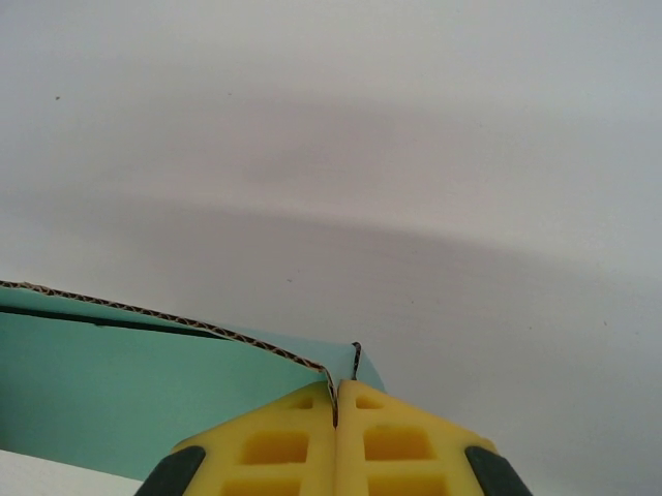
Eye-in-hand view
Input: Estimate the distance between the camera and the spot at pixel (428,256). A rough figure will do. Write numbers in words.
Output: Twenty-two centimetres.
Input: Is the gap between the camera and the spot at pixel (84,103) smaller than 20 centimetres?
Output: No.
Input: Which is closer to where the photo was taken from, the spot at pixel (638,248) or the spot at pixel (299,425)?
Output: The spot at pixel (299,425).
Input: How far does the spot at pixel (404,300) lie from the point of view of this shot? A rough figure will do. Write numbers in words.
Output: Twenty-two centimetres.
